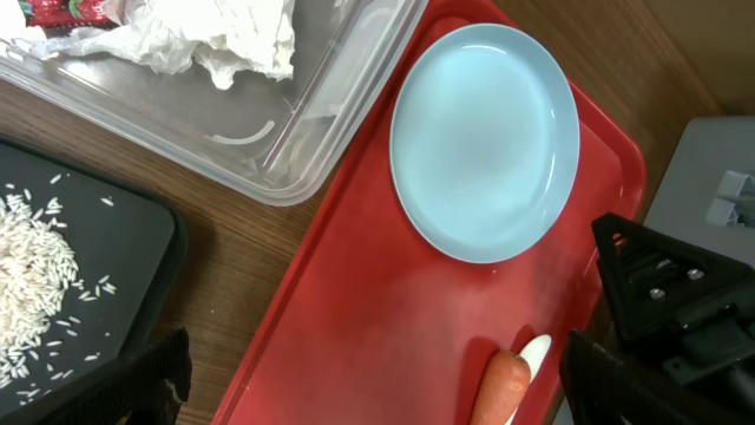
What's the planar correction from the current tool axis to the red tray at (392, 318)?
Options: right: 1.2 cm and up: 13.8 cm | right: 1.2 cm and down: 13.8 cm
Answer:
right: 1.2 cm and down: 13.8 cm
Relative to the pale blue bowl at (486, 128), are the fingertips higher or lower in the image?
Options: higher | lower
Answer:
lower
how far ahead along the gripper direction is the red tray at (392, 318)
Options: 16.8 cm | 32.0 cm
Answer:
16.8 cm
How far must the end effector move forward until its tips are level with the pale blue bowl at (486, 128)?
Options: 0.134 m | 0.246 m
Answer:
0.246 m
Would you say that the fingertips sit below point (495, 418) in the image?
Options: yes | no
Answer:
no
